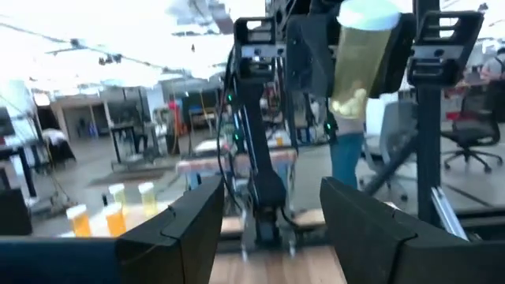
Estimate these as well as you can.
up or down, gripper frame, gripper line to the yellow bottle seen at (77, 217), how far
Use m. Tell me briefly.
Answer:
Just 0.186 m down.
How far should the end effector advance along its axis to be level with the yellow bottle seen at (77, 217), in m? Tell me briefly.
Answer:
The yellow bottle seen at (77, 217): 0.234 m.
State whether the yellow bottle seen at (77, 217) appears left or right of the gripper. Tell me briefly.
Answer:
I'd say left.
